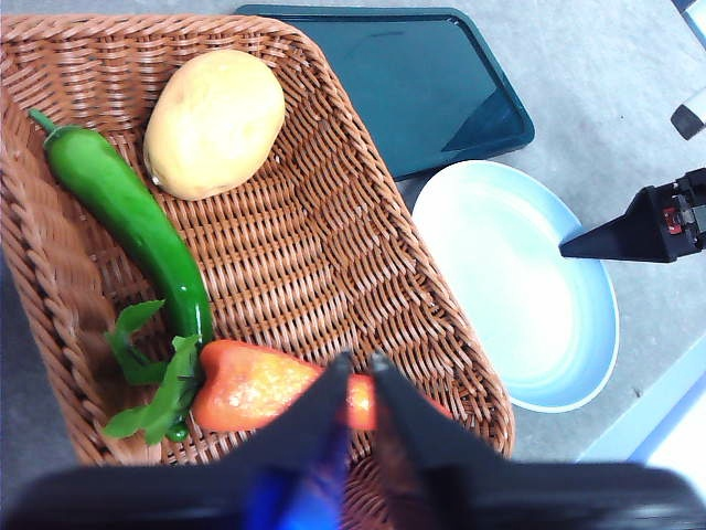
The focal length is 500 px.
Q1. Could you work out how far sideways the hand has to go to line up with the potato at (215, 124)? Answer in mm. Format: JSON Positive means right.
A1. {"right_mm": -73}

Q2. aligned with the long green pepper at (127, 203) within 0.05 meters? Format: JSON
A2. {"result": false}

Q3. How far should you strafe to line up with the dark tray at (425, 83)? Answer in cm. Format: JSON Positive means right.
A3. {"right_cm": 5.8}

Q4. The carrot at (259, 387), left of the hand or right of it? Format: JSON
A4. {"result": "left"}

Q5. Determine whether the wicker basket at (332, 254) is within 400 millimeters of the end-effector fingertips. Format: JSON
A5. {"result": true}

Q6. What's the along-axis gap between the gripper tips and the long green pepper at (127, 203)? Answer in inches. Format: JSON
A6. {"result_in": 4.9}

